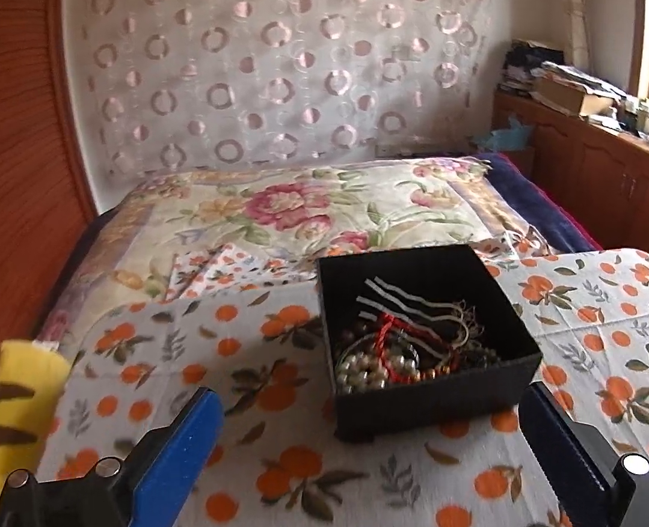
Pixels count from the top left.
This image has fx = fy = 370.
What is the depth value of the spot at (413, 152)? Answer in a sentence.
The z-distance from the camera to the spot at (413, 152) is 208.5 cm.

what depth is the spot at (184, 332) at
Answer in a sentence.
The estimated depth of the spot at (184, 332) from the camera is 31.0 cm.

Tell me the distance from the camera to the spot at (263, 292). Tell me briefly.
The spot at (263, 292) sits 34.6 cm from the camera.

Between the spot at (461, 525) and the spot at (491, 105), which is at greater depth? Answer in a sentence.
Between the spot at (491, 105) and the spot at (461, 525), the one that lies farther from the camera is the spot at (491, 105).

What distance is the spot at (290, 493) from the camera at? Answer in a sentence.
The range from the camera to the spot at (290, 493) is 18.8 cm.

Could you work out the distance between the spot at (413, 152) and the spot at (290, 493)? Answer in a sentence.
Taking depth into account, the spot at (413, 152) and the spot at (290, 493) are 212.8 cm apart.

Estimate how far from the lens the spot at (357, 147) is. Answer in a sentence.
In this image, the depth of the spot at (357, 147) is roughly 207.7 cm.

